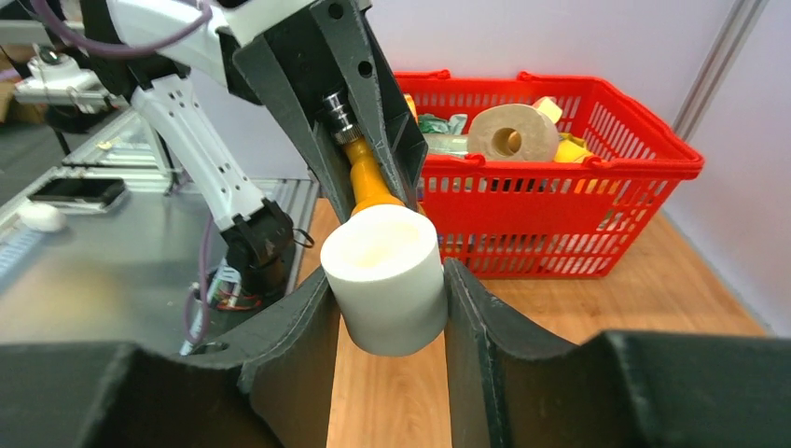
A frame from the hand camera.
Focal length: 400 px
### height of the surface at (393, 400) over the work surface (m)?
0.000 metres

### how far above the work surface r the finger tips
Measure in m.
0.371 metres

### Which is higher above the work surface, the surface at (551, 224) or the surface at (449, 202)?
the surface at (449, 202)

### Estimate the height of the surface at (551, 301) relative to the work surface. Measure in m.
0.000 metres

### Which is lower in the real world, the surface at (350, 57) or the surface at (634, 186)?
the surface at (634, 186)

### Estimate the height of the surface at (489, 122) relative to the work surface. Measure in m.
0.241 metres

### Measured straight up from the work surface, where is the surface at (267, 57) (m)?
0.413 metres

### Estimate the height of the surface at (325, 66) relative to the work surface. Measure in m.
0.405 metres

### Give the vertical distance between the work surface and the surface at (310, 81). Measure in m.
0.397 metres

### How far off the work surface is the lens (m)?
0.480 metres

